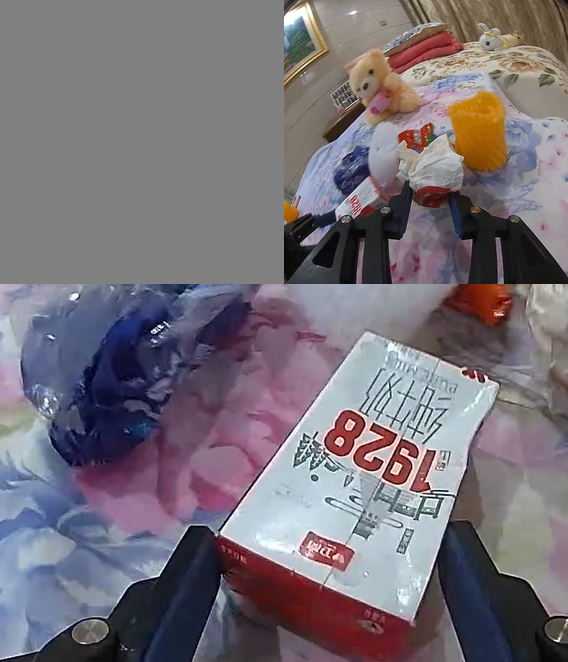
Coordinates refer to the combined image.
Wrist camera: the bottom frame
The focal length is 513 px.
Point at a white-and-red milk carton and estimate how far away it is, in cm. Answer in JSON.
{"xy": [358, 491], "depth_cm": 10.7}
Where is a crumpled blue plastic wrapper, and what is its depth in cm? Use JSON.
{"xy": [139, 350], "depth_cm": 13.3}
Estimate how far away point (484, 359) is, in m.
0.206
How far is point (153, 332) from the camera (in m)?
0.136
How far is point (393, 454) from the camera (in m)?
0.116
